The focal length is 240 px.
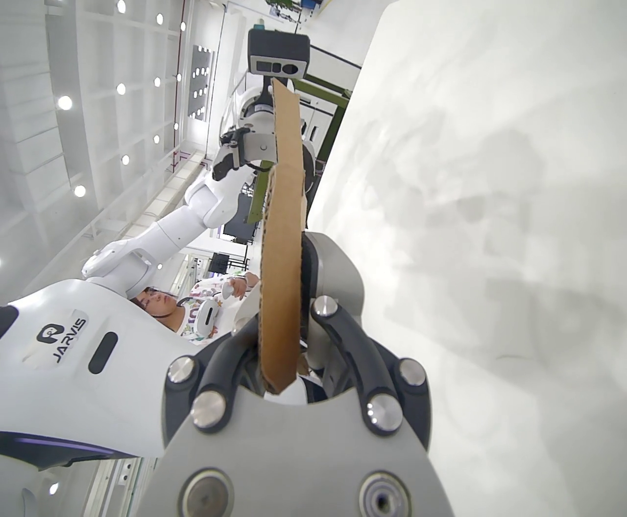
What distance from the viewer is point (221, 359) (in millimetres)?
68

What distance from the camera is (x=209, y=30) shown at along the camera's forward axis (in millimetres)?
4368

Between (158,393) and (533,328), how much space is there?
0.52 m

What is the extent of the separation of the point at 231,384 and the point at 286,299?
3.2 centimetres

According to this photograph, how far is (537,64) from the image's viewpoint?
0.18 meters

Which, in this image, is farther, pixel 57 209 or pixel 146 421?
pixel 57 209

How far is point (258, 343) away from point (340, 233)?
468mm

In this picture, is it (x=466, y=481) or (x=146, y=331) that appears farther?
(x=146, y=331)

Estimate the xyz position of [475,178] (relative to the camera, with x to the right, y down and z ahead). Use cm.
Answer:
(16.7, -6.5, 22.8)

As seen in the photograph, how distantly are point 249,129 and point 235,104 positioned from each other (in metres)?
0.11

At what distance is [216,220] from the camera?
1.791ft

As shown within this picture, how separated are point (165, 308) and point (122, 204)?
5.22m

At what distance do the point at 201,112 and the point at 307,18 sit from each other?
327.1 centimetres

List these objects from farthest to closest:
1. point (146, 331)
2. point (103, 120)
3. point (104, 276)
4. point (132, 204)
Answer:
1. point (132, 204)
2. point (103, 120)
3. point (104, 276)
4. point (146, 331)

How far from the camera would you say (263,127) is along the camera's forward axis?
11.88 inches

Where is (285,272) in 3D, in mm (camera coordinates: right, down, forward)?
(-9, 11, 86)

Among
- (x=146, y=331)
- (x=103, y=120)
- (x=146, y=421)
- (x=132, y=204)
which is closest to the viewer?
(x=146, y=421)

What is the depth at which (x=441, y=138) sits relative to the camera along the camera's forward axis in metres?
0.28

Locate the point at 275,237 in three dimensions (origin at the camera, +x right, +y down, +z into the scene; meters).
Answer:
(-0.013, -0.002, 0.087)

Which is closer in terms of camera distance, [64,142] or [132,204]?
[64,142]

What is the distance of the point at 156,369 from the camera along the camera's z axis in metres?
0.40

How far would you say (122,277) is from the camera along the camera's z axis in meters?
0.52

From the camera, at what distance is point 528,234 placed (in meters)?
0.17
